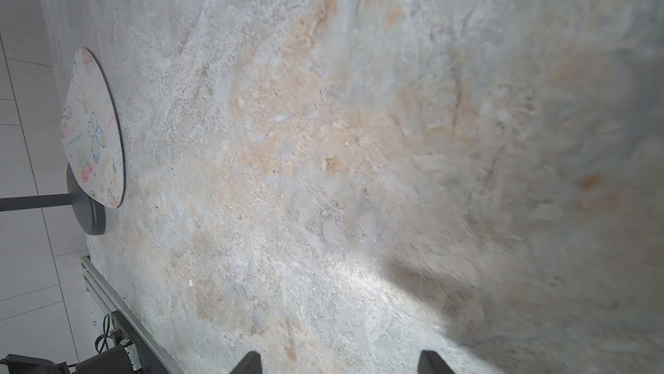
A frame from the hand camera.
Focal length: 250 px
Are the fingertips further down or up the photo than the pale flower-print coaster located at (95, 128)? Down
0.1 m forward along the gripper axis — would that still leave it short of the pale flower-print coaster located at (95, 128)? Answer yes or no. Yes
